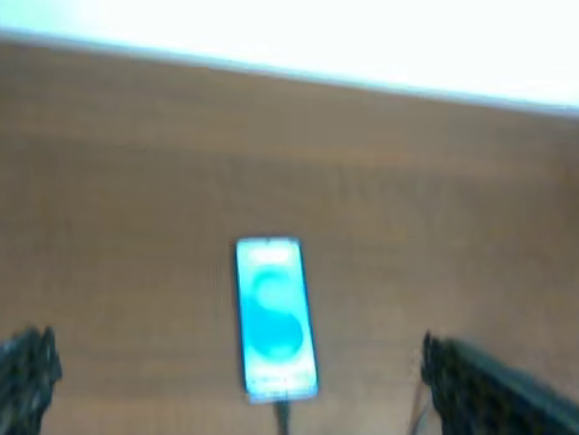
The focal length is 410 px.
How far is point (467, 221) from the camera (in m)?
0.530
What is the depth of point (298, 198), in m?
0.497
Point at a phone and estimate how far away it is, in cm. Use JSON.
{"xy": [280, 366], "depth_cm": 40.4}
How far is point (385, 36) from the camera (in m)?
0.520
